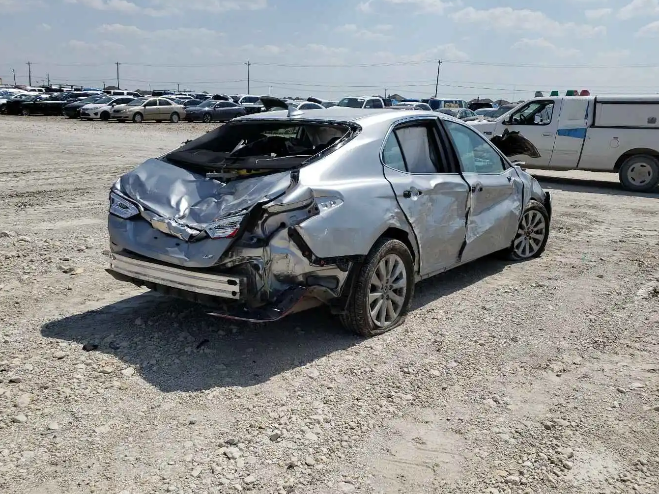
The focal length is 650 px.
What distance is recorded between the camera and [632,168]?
46.0ft

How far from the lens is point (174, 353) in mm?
4472

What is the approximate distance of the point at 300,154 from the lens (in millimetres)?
5109

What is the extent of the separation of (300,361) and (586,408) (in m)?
1.84

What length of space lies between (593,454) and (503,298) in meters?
2.66

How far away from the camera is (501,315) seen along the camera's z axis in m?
5.54

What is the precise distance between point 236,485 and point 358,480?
1.93 feet

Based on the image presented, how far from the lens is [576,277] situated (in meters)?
6.78

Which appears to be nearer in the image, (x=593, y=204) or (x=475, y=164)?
(x=475, y=164)

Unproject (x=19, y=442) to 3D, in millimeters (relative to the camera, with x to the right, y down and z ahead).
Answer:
(-1622, 1024, 3344)

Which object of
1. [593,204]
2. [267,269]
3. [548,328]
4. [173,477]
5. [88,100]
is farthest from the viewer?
[88,100]

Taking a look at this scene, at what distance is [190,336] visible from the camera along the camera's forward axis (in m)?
4.74

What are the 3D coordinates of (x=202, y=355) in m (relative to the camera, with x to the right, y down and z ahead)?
(-0.88, 0.75, 4.46)

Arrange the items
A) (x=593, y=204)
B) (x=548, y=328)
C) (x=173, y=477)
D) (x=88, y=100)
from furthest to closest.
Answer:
(x=88, y=100) > (x=593, y=204) > (x=548, y=328) > (x=173, y=477)

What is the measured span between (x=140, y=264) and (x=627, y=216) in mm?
8865

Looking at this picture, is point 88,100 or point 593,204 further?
point 88,100

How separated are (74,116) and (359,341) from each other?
37204mm

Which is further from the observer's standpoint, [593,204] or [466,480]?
[593,204]

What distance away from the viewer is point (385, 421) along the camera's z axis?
3.71 meters

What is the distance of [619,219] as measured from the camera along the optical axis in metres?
10.4

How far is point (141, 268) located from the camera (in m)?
4.47

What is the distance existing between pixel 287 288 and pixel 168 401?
1022 mm

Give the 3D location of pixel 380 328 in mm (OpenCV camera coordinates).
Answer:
(384, 618, 4913)
